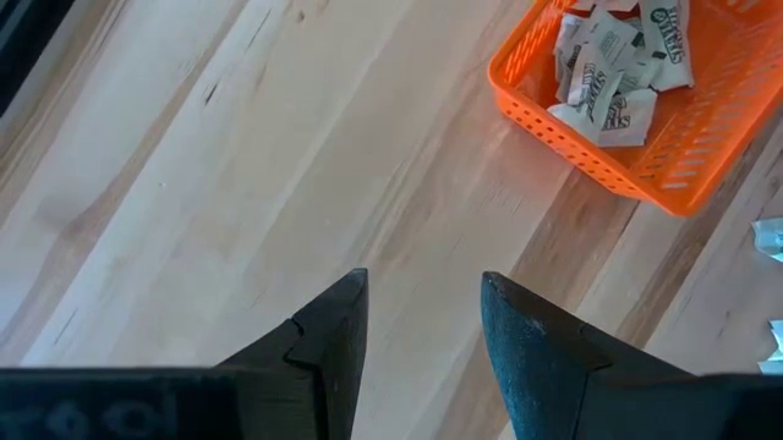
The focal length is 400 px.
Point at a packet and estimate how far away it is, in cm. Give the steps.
Pixel: (631, 108)
Edges: (619, 146), (637, 91)
Span in pixels = √((637 − 619)² + (146 − 91)²) = 58 px
Real span ≈ 3.1 cm
Depth = focal length × real span ÷ span in pixels = 400 × 3.1 ÷ 58 = 21.4 cm
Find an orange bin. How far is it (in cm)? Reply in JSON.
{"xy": [667, 172], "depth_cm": 20.5}
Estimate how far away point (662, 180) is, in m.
0.203
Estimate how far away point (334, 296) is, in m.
0.087
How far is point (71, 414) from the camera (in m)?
0.035
